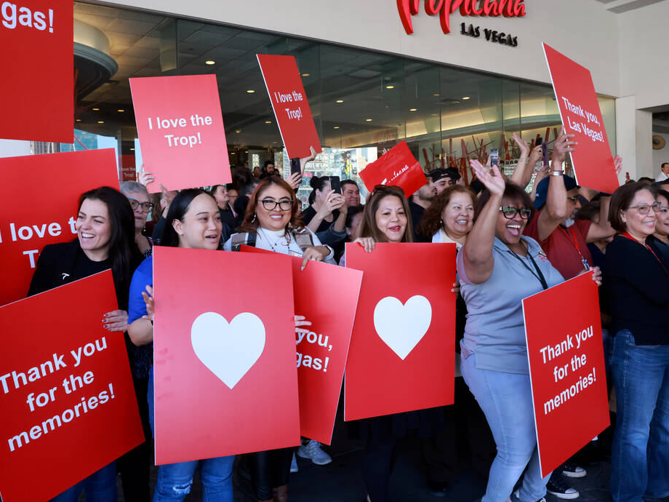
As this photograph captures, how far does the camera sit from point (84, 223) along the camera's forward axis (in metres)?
2.18

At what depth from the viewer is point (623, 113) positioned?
12921 mm

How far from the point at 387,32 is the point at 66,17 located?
7.31 m

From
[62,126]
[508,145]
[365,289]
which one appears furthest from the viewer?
[508,145]

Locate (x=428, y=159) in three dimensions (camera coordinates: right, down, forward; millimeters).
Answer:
(1612, -1573, 9424)

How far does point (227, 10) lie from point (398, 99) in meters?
3.26

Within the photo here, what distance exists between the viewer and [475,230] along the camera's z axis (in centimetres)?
217

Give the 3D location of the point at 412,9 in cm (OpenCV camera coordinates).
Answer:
(124, -385, 868)

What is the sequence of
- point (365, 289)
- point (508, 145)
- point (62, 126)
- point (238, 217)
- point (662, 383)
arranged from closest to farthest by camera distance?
point (62, 126) → point (365, 289) → point (662, 383) → point (238, 217) → point (508, 145)

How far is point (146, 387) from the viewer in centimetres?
234

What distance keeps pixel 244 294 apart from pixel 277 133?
19.4 feet

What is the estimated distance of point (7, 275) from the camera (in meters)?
2.20

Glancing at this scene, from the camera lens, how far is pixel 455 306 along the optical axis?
268 centimetres

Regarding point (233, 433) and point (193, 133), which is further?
point (193, 133)

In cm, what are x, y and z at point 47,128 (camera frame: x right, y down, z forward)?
(-95, -40, 173)

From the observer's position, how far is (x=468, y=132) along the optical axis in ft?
33.0

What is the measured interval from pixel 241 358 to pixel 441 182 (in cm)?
275

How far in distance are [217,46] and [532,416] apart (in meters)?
6.23

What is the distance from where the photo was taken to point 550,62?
9.36 feet

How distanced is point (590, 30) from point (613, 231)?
1061cm

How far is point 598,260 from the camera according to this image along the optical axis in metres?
3.37

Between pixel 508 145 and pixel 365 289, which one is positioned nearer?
pixel 365 289

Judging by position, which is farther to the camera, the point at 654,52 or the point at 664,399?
the point at 654,52
